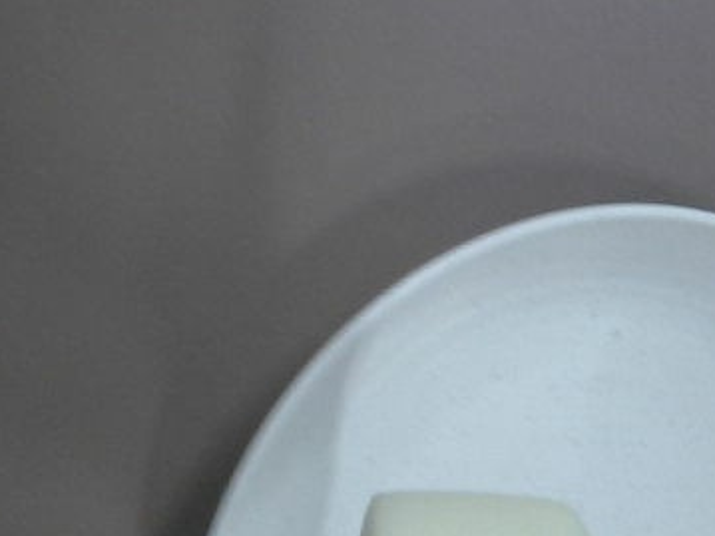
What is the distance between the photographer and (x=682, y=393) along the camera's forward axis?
222 millimetres

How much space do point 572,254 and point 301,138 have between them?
0.068m

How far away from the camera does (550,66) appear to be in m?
0.225

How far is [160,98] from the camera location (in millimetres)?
207

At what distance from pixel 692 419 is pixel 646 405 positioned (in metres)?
0.012

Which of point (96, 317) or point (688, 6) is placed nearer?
point (96, 317)

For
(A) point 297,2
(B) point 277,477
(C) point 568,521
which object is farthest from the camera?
(A) point 297,2

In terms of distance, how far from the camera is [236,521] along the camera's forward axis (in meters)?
0.190

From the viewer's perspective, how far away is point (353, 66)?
216mm

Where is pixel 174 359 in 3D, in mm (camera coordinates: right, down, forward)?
(-39, 20, 202)

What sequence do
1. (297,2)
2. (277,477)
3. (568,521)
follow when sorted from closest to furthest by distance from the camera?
1. (568,521)
2. (277,477)
3. (297,2)

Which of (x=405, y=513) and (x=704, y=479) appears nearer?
(x=405, y=513)

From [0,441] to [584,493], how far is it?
129mm

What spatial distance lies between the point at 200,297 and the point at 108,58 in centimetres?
5.7

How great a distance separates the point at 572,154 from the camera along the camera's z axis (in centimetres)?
22.5

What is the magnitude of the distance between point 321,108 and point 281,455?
0.078 m

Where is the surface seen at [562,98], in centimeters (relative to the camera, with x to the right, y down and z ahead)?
(5.1, -4.2, 22.5)

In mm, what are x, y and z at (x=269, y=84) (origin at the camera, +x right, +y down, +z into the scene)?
(-20, -42, 212)

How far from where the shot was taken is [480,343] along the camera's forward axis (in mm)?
211

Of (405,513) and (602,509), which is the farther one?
(602,509)

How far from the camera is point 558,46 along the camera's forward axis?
226mm

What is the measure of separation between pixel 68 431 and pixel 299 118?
0.276ft

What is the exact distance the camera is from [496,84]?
22.2 cm
